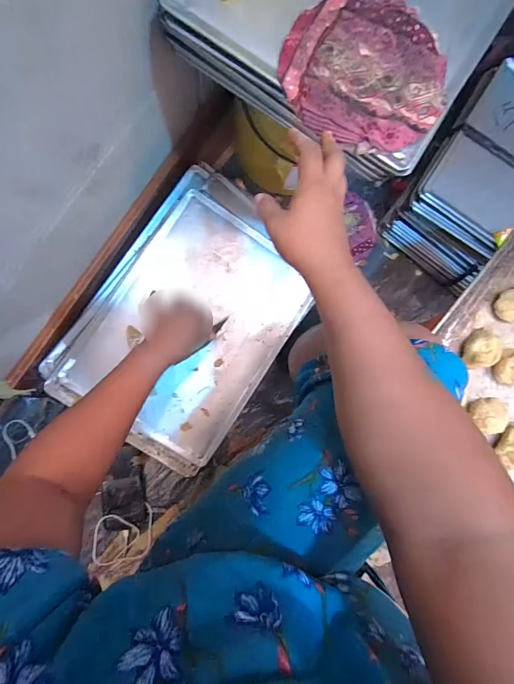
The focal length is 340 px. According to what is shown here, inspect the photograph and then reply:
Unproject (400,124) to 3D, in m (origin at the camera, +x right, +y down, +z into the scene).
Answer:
(0.154, -0.234, 0.366)

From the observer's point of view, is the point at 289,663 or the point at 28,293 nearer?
the point at 289,663

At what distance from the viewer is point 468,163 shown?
0.665 meters

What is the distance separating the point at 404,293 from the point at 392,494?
674mm

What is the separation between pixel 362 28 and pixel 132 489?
2.716ft

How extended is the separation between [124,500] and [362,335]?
672 millimetres

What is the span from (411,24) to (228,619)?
57.7 cm

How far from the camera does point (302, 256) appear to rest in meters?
0.297

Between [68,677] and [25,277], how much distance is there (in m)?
0.469

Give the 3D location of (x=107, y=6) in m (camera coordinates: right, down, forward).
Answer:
(-0.151, -0.337, 0.338)

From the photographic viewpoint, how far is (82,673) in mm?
156

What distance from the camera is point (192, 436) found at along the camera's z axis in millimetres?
669

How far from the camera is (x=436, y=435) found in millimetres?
229

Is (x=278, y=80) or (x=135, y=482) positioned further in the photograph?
(x=135, y=482)

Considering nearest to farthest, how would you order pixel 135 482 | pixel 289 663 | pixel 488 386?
pixel 289 663 < pixel 488 386 < pixel 135 482

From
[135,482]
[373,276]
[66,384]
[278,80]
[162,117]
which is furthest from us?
[373,276]

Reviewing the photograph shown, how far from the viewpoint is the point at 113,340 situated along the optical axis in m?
0.650

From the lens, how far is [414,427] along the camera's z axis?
23.5cm

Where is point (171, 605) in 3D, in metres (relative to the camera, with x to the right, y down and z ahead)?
(-0.051, 0.157, 0.201)

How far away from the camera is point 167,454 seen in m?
0.664

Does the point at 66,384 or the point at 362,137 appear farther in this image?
the point at 66,384

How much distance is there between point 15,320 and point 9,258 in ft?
0.384

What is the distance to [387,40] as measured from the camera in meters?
0.371
